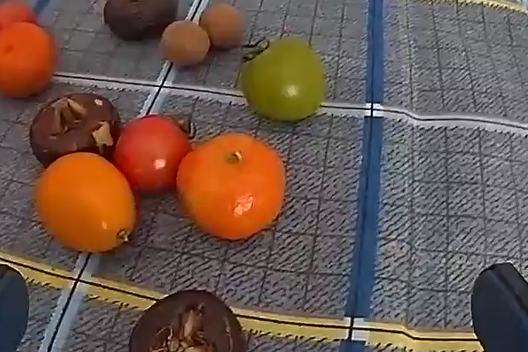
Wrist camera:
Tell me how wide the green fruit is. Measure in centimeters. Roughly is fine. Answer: For the green fruit, the width is 4 cm.
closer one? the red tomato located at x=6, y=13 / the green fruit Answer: Between the red tomato located at x=6, y=13 and the green fruit, the one that comes first in depth is the green fruit.
